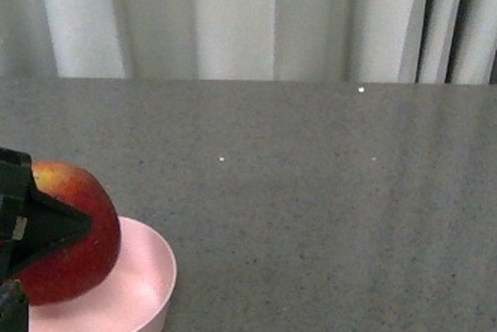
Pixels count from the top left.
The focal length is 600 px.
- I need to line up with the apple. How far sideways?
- 102 millimeters left, roughly.
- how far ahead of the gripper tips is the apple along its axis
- Looks like 195 millimeters.
